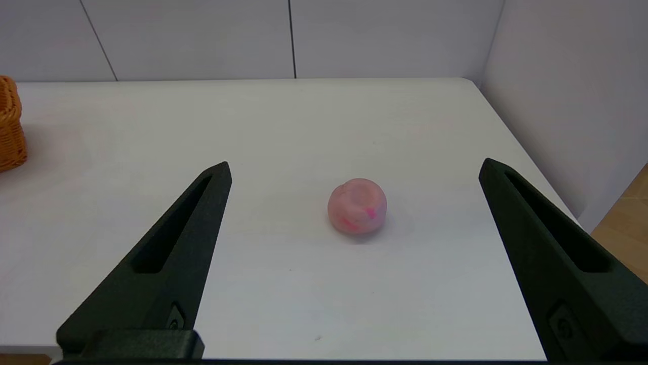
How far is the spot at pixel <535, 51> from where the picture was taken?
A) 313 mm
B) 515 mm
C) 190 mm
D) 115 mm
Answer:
B
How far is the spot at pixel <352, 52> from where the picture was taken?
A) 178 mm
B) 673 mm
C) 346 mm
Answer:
B
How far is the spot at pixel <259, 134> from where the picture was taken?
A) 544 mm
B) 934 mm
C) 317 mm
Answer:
A
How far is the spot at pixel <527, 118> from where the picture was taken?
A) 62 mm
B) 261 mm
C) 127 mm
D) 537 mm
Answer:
D
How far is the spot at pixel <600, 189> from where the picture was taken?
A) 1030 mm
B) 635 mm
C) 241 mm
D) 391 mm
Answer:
D
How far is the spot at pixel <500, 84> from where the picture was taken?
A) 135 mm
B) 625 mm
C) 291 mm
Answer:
B
